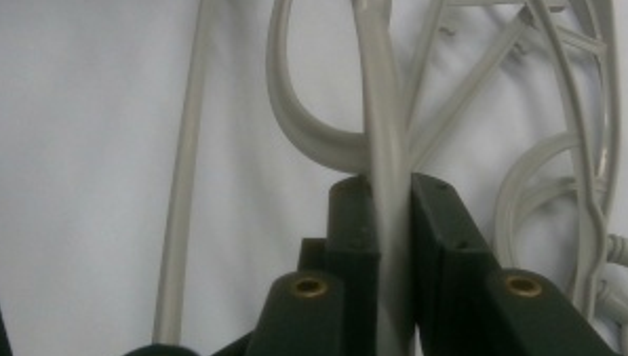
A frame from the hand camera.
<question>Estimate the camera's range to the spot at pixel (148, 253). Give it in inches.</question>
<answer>8.3 in</answer>
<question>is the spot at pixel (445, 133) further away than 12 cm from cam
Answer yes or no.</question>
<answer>yes</answer>
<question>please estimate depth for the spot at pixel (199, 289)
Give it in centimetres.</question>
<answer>20.4 cm</answer>
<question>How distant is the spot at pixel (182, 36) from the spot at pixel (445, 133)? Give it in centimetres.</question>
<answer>16.3 cm</answer>
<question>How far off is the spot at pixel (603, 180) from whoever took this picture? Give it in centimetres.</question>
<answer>23.7 cm</answer>
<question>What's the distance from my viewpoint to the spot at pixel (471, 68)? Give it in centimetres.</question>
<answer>27.9 cm</answer>
